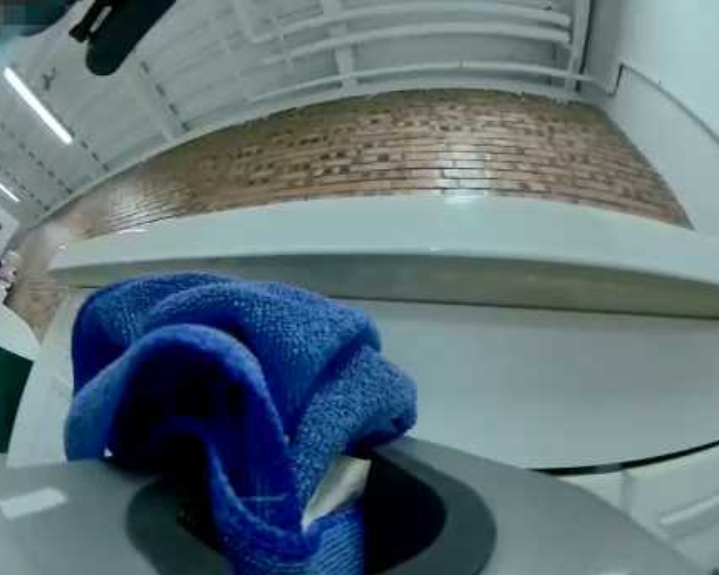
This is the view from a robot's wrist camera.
Looking through the camera, the point at (270, 465) is about 0.06 meters away.
Measured from the camera, the farther of the point at (381, 155) and the cloth @ (245, 399) is the point at (381, 155).
The estimated distance from the point at (381, 155) to the cloth @ (245, 399) is 1.15 meters.
The estimated distance from the point at (287, 160) to the point at (305, 351) is 1.30 meters.
Judging by eye, the point at (287, 160) is 1.14 meters from the camera.
The distance separating the point at (339, 190) and the point at (270, 465) is roughly 0.99 meters.
In this image, the depth of the point at (305, 351) is roughly 0.07 meters.
